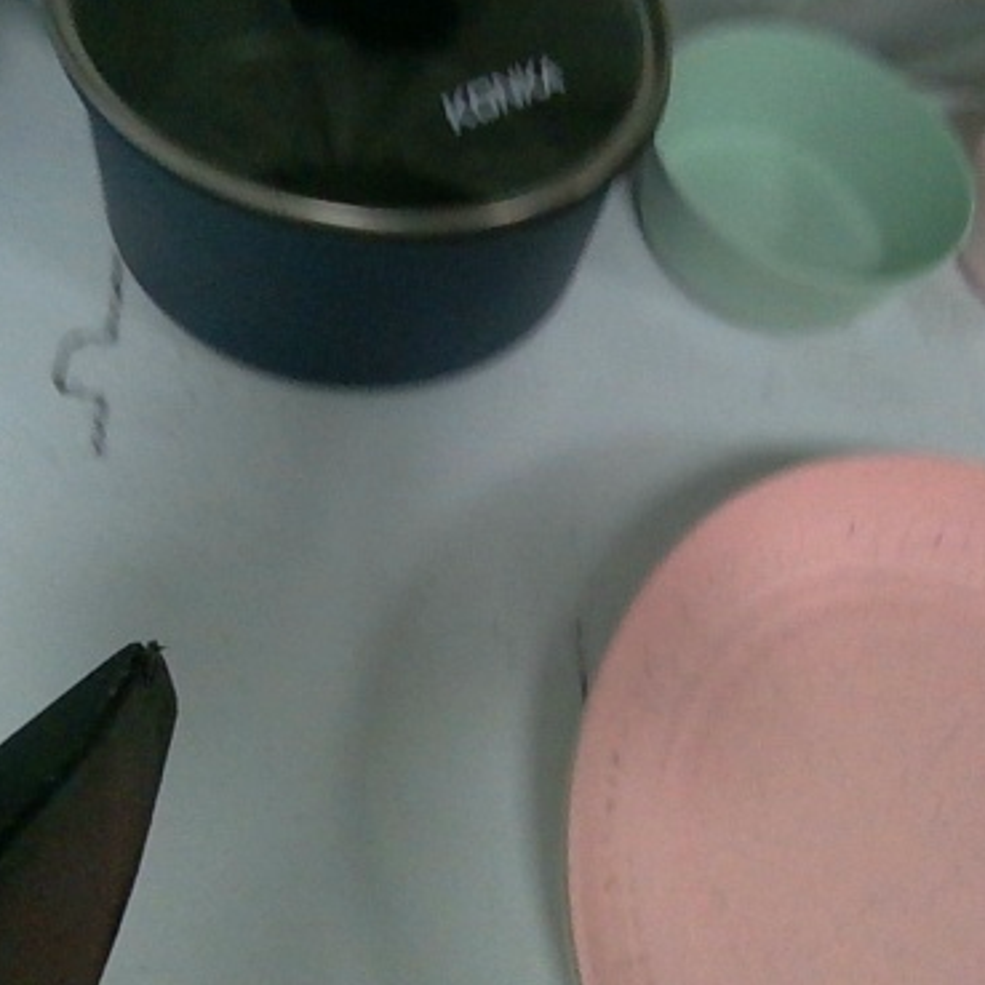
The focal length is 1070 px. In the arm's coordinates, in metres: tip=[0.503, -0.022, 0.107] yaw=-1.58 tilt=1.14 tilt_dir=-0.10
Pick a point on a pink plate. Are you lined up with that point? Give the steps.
Pink plate: pixel (828, 860)
Where the gripper would land if lowered vertically: (359, 953)
Error right in the image ≈ 0.118 m
Error up in the image ≈ 0.026 m
Image right, in the arm's axes = (cos(yaw), sin(yaw)) = (cos(-1.58), sin(-1.58)) = (-0.009, -1.000)
Image up, in the arm's axes = (-sin(yaw), cos(yaw)) = (1.000, -0.009)
Move = error right × image right + error up × image up = 0.118 × (-0.009, -1.000) + 0.026 × (1.000, -0.009) = (0.025, -0.118) m
Goal = tip + move = (0.503, -0.022) + (0.025, -0.118) = (0.528, -0.140) m
Length of the move = √(0.025² + (-0.118)²) = 0.121 m
Lined up (within 0.02 m)? 0.121 ≥ 0.02, so no
